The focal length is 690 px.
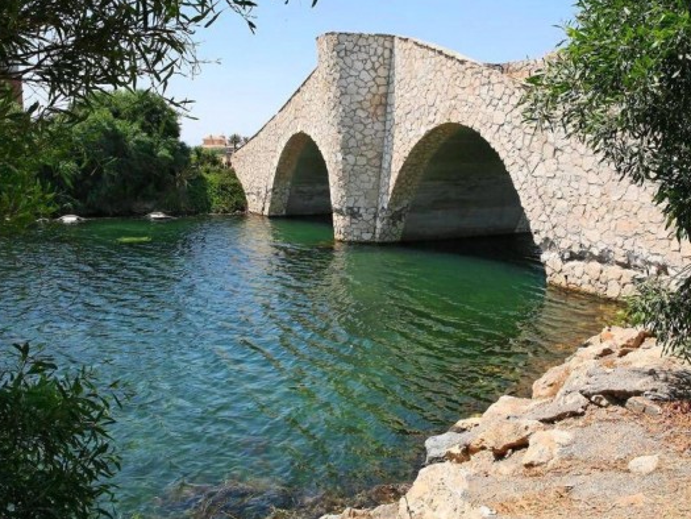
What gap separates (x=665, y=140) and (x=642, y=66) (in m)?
0.81

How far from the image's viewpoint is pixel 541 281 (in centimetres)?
1634

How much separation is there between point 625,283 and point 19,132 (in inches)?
494

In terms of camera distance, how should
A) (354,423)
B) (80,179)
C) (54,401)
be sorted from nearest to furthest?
1. (54,401)
2. (354,423)
3. (80,179)

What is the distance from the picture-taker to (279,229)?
27.0 meters

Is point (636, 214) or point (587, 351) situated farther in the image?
point (636, 214)

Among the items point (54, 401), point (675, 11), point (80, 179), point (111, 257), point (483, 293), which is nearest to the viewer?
point (54, 401)

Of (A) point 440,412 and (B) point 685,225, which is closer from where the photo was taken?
(B) point 685,225

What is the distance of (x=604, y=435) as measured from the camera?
5545mm

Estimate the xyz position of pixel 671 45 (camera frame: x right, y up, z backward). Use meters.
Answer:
(2.38, 1.56, -4.98)

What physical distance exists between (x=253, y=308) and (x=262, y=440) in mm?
6302

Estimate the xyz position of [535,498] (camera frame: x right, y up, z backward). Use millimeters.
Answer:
(1272, -1603, -4608)

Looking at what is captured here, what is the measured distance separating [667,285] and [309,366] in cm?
519

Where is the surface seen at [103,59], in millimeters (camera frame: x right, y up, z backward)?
(-1077, 887, -3044)

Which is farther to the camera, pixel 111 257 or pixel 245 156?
pixel 245 156

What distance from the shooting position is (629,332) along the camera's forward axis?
868 cm

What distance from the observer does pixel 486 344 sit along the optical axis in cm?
1112

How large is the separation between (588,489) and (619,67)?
318cm

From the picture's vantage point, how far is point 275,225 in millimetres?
28357

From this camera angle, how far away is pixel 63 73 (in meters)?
2.99

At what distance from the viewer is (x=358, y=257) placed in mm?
19702

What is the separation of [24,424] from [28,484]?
0.88 feet

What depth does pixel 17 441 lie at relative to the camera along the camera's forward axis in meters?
3.22
